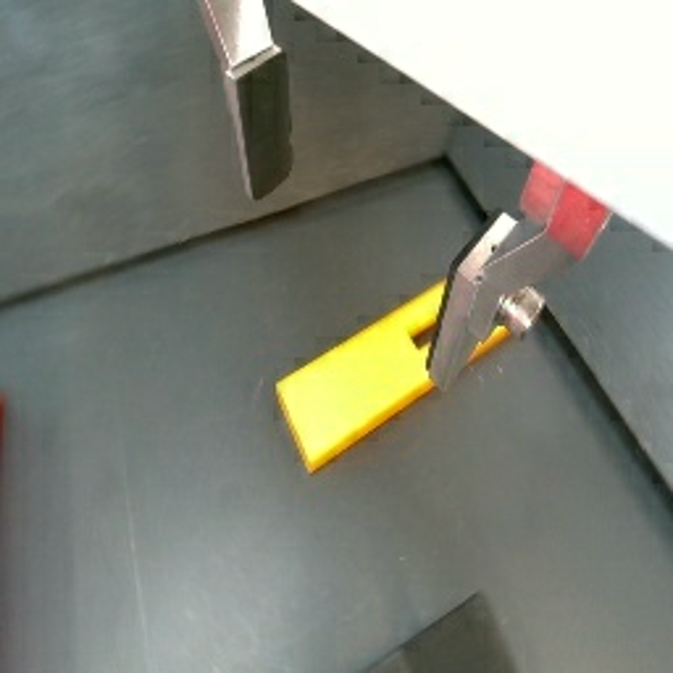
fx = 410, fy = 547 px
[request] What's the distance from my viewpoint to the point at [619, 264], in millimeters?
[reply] The camera's distance to the point at [619, 264] comes out to 228 millimeters.
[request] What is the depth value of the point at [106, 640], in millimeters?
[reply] The distance between the lens and the point at [106, 640] is 175 millimeters.
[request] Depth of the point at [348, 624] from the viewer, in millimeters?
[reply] The point at [348, 624] has a depth from the camera of 181 millimeters.
